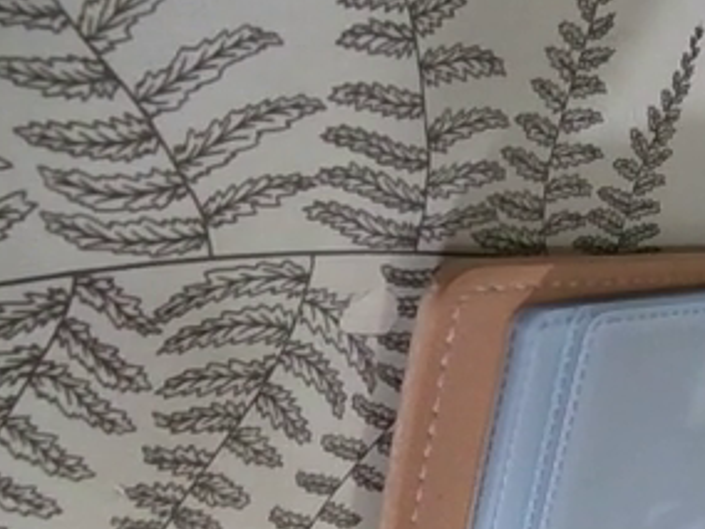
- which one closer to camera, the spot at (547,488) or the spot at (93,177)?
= spot at (93,177)
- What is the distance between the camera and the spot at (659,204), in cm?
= 12.9
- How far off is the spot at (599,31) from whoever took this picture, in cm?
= 11.4
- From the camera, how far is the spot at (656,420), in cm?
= 12.7
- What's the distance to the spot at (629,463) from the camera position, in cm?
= 12.7
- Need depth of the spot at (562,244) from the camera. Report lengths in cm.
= 12.3
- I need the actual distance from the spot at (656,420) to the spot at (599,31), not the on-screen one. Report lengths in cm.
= 5.2
